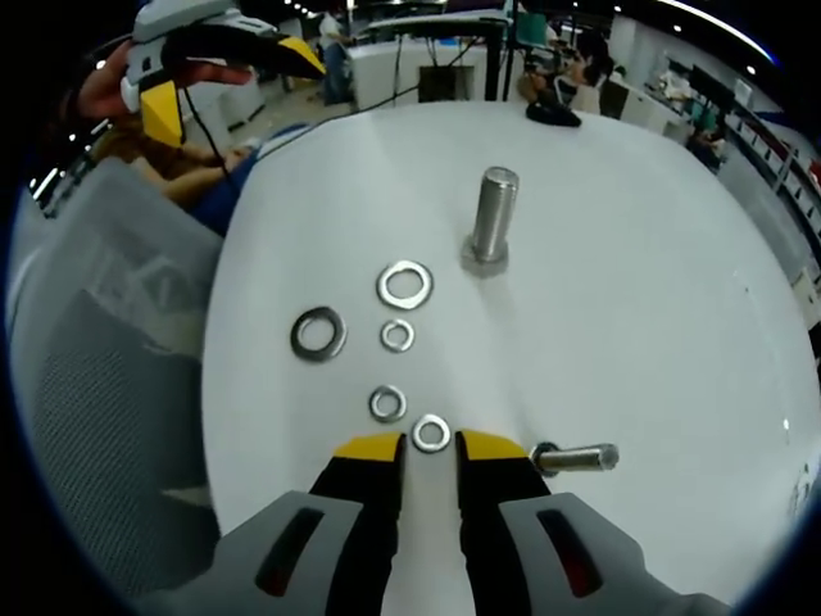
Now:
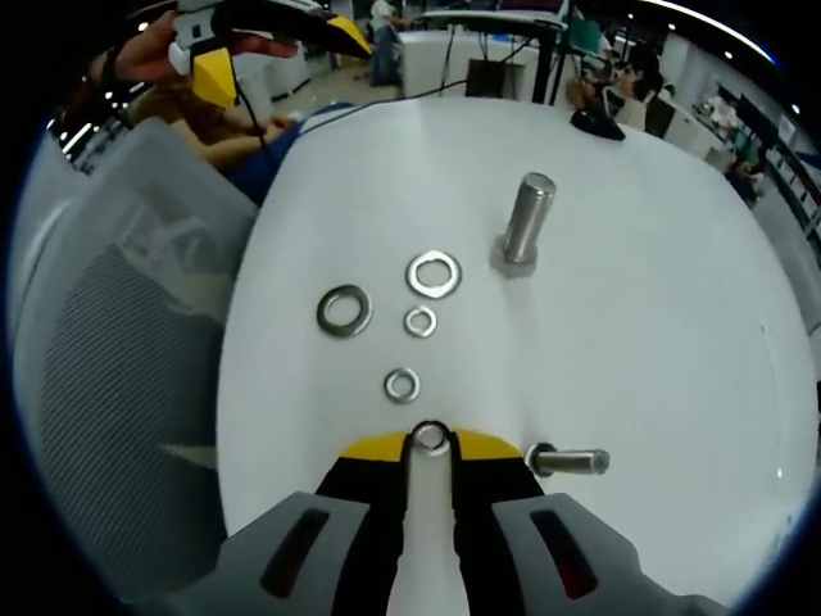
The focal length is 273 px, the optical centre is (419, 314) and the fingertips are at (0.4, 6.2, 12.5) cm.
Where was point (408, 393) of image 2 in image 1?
[395, 411]
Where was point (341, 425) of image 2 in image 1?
[327, 443]
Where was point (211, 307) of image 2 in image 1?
[188, 346]
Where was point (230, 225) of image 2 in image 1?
[198, 260]
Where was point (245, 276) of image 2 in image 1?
[216, 308]
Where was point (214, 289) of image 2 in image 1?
[190, 327]
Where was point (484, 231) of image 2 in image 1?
[451, 234]
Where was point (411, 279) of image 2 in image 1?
[382, 292]
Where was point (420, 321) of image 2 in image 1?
[396, 335]
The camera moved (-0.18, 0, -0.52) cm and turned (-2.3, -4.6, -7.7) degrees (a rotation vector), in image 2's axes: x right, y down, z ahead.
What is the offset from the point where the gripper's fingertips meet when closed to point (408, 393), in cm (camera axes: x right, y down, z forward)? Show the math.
In image 1: (395, 411)
Lens distortion: small
With the camera's turn undone = (395, 411) rotated by (2.3, 4.6, 7.7) degrees = (405, 396)
Shift in x = 405 - 408 = -3 px, too small to triangulate
Depth ≈ 13.9 cm
Right of the camera ≈ -0.6 cm
Down from the camera ≈ 4.2 cm
From the fingertips = (right, down, depth) - fingertips = (-0.6, 4.2, 13.9) - (0.4, 6.2, 12.5) = (-1.0, -2.0, 1.4) cm
Is that point where the fingertips would close? no
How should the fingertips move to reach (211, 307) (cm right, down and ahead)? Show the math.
In image 1: (188, 346)
Lens distortion: too large to triangulate
Depth ≈ 20.8 cm
Right of the camera ≈ -20.2 cm
Down from the camera ≈ -0.6 cm
From the fingertips = (right, down, depth) - fingertips = (-20.2, -0.6, 20.8) - (0.4, 6.2, 12.5) = (-20.6, -6.8, 8.3) cm
Is that point where the fingertips would close? no
